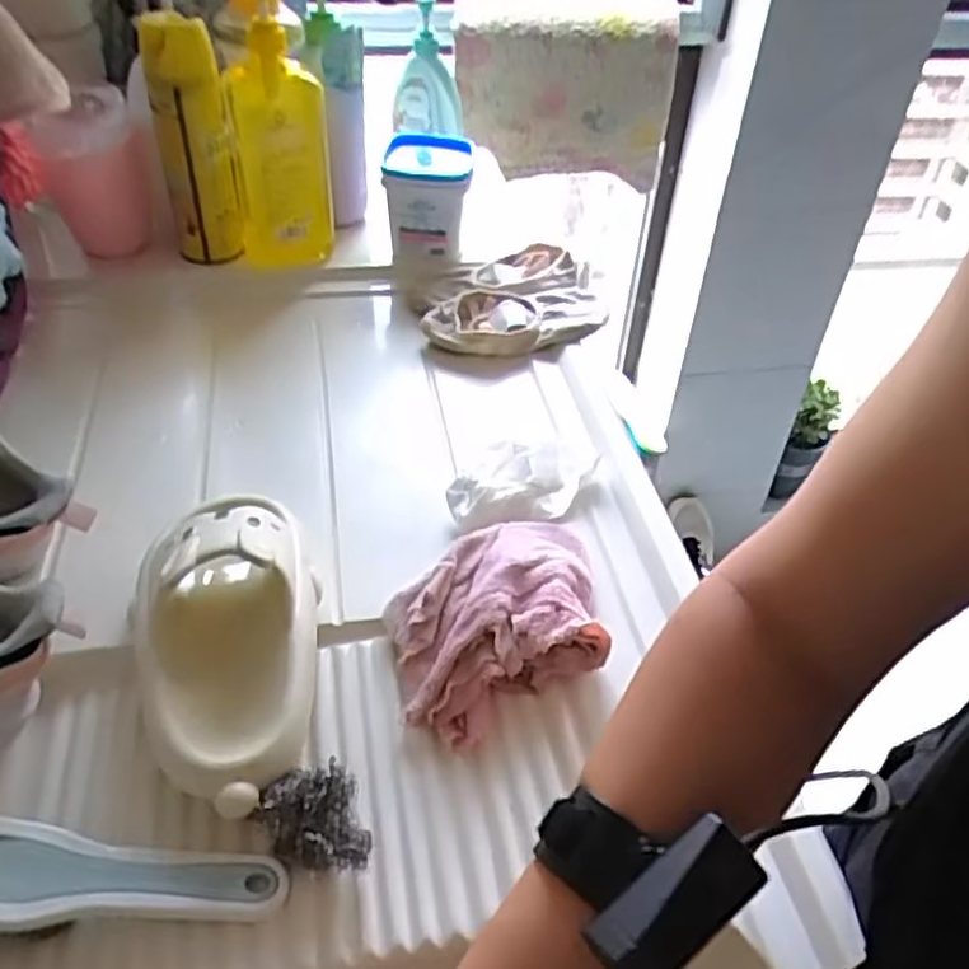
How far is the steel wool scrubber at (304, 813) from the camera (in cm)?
45.0
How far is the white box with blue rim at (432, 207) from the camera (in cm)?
83.1
